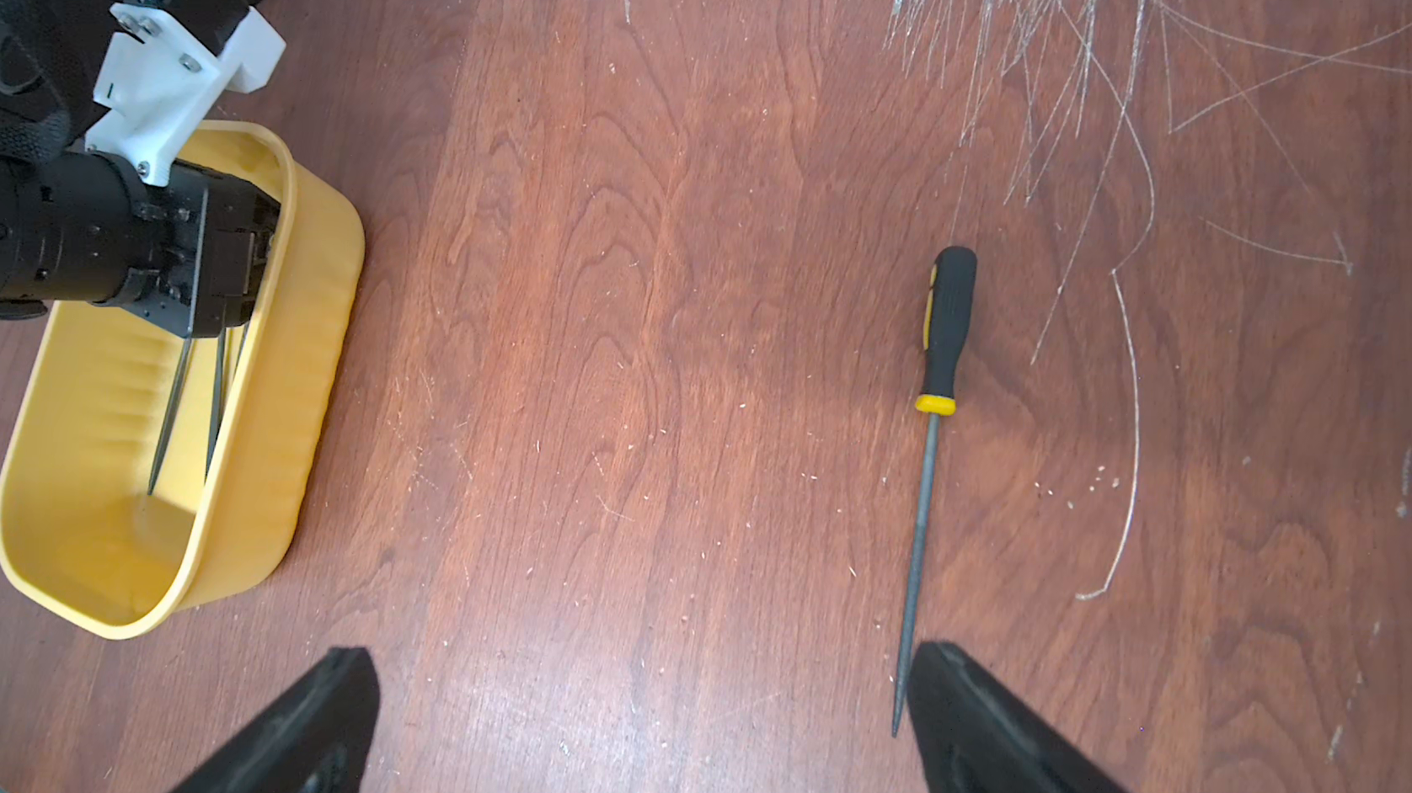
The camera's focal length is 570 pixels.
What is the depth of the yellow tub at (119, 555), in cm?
33.3
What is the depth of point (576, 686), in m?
0.255
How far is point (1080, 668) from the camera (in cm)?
19.9
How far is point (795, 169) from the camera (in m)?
0.263
